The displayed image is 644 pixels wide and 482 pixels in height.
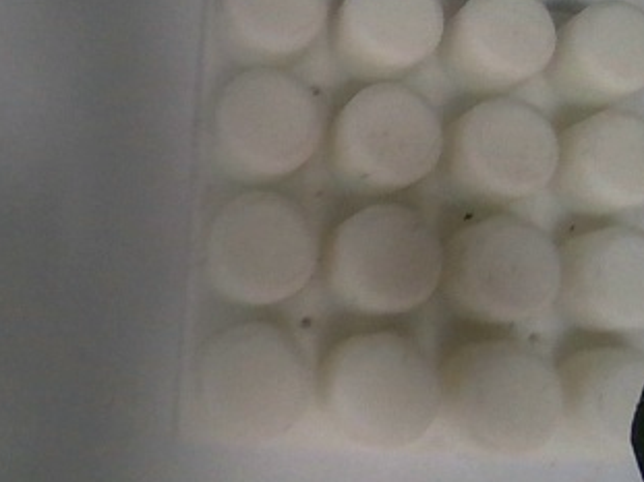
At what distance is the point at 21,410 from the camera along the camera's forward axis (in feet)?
0.667

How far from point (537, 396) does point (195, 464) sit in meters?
0.091

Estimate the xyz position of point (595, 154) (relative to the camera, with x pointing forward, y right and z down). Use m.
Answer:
(0.246, 0.077, -0.025)

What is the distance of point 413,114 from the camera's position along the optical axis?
9.27 inches

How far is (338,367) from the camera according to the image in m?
0.217

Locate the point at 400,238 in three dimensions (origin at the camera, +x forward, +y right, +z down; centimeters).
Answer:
(22.3, 2.0, -0.1)

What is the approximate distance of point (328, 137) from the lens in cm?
23.1

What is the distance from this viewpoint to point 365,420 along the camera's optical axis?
0.215m

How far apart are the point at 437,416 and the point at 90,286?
0.321 feet

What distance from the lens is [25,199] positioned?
0.212 meters

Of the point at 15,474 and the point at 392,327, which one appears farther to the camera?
the point at 392,327

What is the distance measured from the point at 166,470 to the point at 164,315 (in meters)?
0.040

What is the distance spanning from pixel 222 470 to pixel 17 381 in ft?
0.189

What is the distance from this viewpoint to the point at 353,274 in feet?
0.717

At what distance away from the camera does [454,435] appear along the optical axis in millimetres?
227

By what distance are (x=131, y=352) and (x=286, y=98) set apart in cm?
8.1

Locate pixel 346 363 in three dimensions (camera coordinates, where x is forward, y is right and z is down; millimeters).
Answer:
(216, 6, 31)

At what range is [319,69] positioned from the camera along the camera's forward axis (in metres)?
0.239

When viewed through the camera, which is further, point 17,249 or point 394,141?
point 394,141

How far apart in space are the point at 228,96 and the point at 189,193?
0.096 feet
